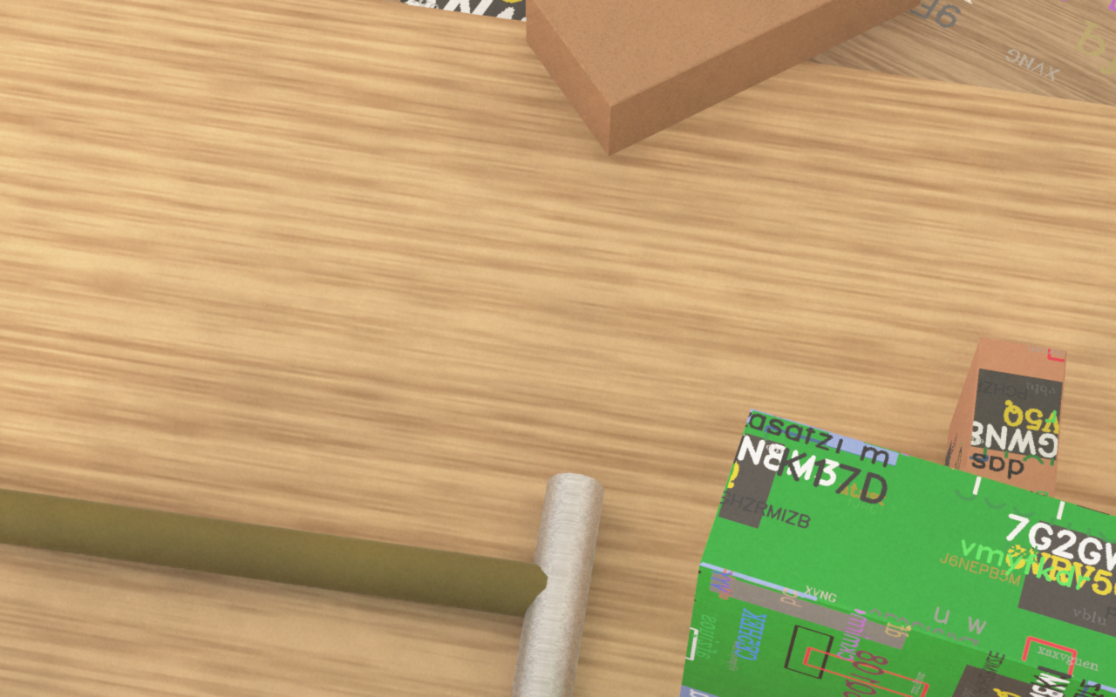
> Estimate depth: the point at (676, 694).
0.986 m
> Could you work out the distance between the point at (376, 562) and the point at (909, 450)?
0.260 m
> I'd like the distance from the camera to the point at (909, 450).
1.047 m
